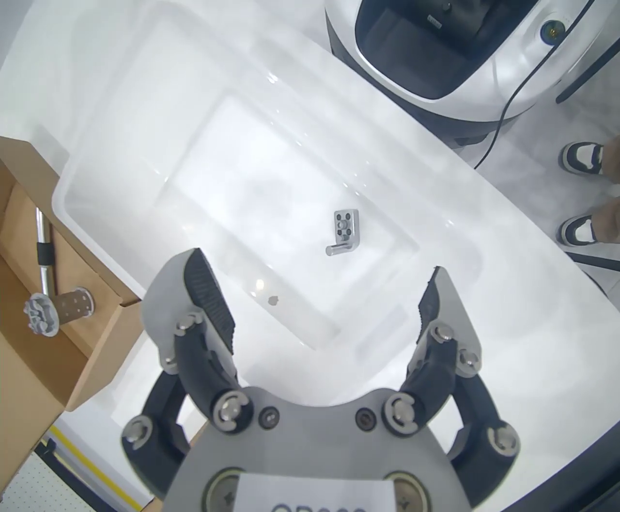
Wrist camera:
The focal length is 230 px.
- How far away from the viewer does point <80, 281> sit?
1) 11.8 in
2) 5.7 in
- 1
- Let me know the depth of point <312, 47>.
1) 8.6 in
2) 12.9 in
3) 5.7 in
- 1
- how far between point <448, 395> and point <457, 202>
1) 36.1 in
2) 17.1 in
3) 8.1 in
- 3
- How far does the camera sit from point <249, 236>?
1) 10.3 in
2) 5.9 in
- 1
